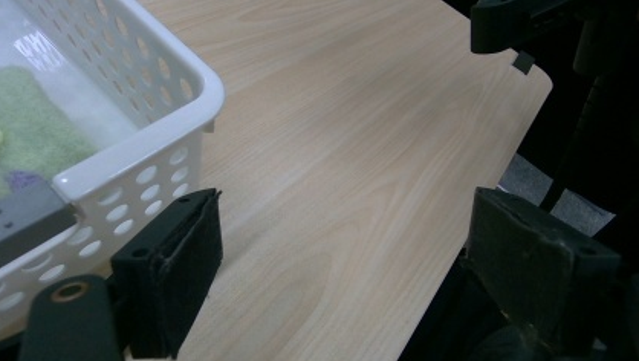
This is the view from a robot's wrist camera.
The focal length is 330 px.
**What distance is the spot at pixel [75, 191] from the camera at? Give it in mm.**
88 mm

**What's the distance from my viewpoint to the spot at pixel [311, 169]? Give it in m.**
0.22 m

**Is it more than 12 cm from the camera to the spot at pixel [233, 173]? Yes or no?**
yes

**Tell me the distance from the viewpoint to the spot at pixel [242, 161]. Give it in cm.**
21 cm

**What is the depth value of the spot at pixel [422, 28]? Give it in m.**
0.38 m

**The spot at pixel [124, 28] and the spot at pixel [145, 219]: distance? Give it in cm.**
9 cm

